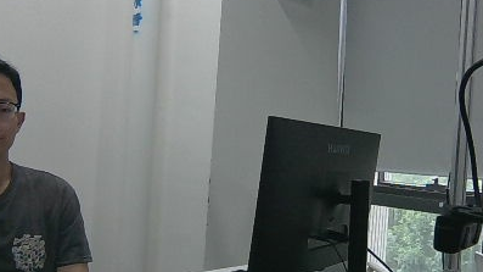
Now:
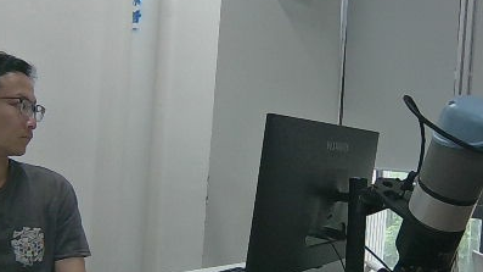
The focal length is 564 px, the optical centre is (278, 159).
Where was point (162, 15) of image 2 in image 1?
[163, 17]
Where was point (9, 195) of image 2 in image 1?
[9, 201]
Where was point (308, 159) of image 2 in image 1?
[310, 161]
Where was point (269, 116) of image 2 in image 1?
[270, 118]
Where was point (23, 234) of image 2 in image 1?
[24, 242]
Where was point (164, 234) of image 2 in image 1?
[166, 237]
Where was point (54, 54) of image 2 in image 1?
[55, 57]
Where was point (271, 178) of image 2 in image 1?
[273, 181]
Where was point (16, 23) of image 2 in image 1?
[17, 27]
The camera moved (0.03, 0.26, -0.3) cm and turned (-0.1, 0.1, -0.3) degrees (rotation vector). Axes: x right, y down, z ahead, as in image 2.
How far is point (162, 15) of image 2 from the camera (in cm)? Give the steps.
Match in image 1: (163, 17)
Lens distortion: small
Corrected for the turn = (163, 17) rotated by (0.1, -0.1, 0.3) degrees = (163, 15)
Shift in x = 163 - 162 = 1 px, too small to triangulate
Estimated depth ~ 258.4 cm
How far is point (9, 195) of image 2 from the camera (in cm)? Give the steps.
Match in image 1: (9, 201)
Lens distortion: small
Corrected for the turn = (9, 201) rotated by (0.1, -0.1, 0.3) degrees = (8, 199)
Shift in y = 199 - 195 = 4 px, too small to triangulate
Estimated depth ~ 140.3 cm
